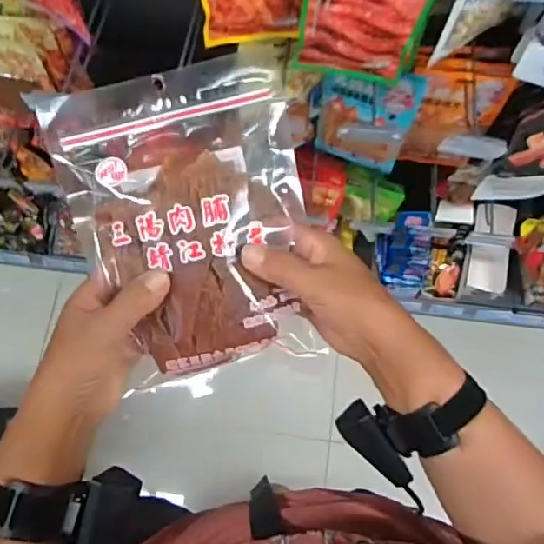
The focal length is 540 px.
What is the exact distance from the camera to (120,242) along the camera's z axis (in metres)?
0.399

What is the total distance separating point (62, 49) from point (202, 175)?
2.445 ft

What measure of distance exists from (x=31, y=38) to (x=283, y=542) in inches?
34.51

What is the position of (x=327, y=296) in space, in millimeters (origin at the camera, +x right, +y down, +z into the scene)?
(40, 18, 394)

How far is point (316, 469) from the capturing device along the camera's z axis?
0.662m

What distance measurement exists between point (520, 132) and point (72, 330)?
78.7 centimetres

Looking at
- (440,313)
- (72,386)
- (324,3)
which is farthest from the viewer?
(440,313)

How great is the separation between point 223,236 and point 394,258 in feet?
2.964

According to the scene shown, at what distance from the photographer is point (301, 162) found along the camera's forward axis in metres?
1.098

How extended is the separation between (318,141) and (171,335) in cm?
72.6

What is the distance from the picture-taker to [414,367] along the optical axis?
395mm

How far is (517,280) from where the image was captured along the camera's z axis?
1304 millimetres

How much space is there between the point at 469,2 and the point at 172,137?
47.5 centimetres

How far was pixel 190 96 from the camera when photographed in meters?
0.404

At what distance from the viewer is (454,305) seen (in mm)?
1347

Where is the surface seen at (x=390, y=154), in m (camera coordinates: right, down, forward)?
(0.219, -0.217, 1.004)

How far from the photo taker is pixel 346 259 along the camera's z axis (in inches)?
16.18

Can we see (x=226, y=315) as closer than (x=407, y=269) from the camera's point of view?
Yes

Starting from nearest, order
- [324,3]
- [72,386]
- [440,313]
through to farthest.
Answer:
[72,386]
[324,3]
[440,313]

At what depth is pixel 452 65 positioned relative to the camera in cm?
84.3

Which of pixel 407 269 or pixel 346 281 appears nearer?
pixel 346 281

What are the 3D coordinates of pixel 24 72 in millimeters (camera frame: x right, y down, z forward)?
(-414, -334, 912)

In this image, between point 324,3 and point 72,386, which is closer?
point 72,386
